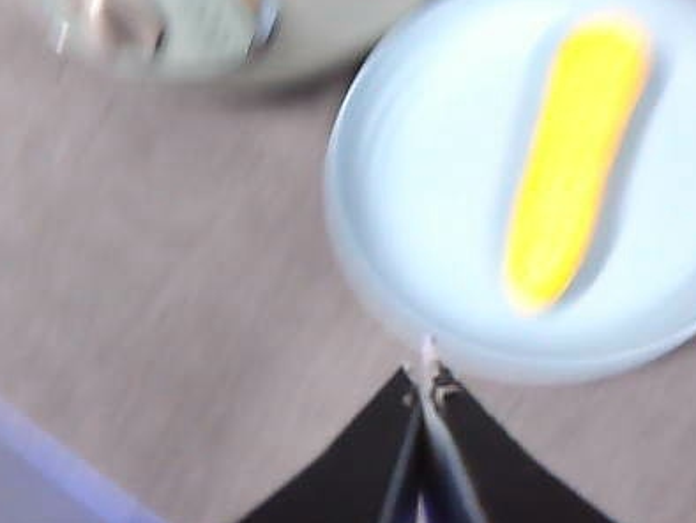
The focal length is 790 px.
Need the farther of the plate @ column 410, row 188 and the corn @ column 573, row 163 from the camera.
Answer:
The plate
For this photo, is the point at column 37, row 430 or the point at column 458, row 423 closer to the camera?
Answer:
The point at column 458, row 423
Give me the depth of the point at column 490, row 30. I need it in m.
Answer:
0.391 metres
